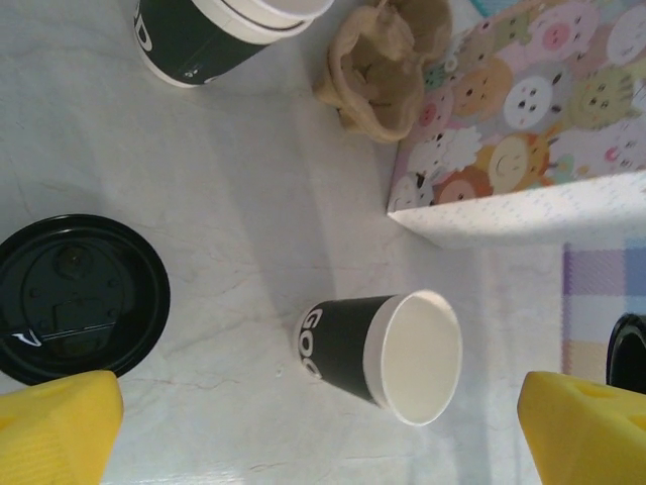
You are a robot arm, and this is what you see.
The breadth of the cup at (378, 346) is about 0.08 meters.
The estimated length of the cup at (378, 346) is 0.12 meters.
